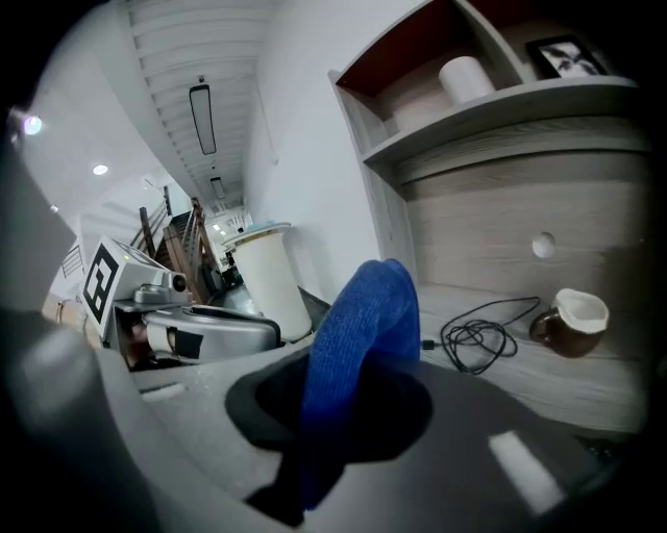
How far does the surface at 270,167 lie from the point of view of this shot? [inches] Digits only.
50.2

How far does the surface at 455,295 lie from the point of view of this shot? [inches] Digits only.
12.4

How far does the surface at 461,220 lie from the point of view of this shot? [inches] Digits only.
11.3

